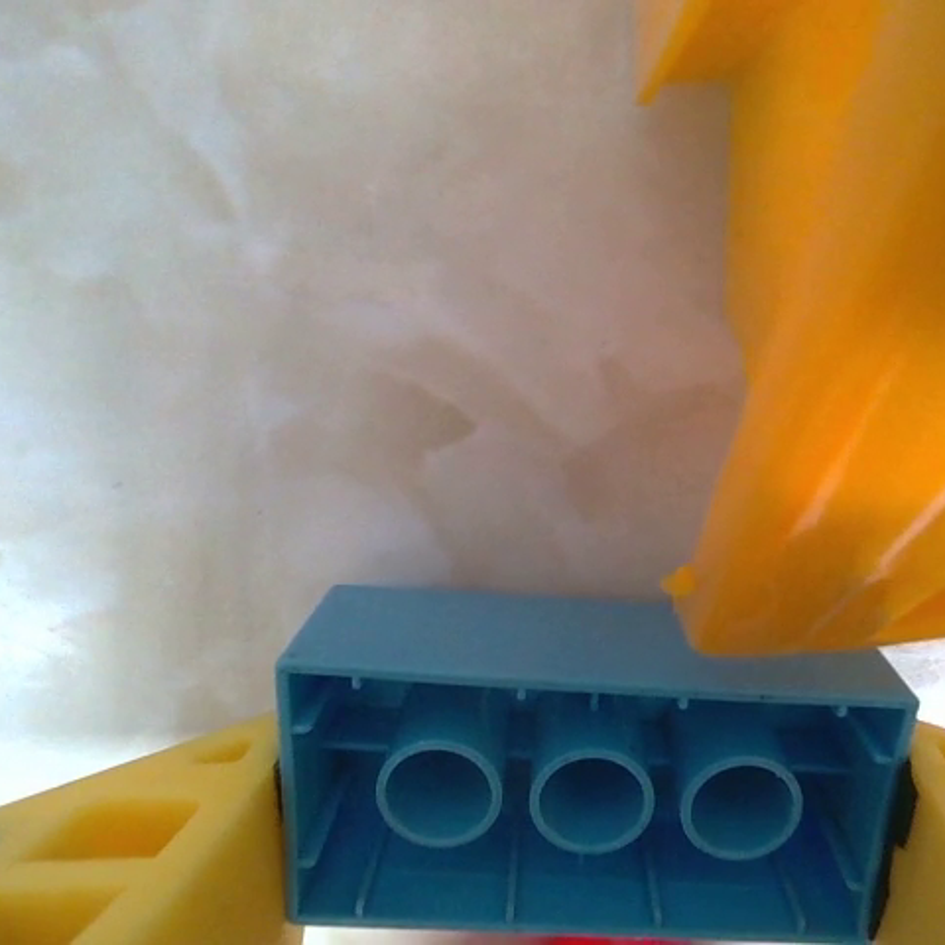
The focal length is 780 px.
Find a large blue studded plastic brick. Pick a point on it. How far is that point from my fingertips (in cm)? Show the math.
Where the fingertips would meet: pixel (590, 761), depth ≈ 9.4 cm
Large blue studded plastic brick: pixel (506, 762), depth ≈ 8.0 cm
Ahead = object depth - fingertip depth = 8.0 - 9.4 = -1.4 cm
Right of the fingertips ≈ -0.9 cm
Down from the fingertips ≈ -0.5 cm
Total distance = √(ahead² + right² + down²) = √((-1.4)² + (-0.9)² + (-0.5)²) = 1.7 cm
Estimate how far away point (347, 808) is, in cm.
8.5
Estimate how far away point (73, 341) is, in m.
0.090
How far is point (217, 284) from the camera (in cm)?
8.9
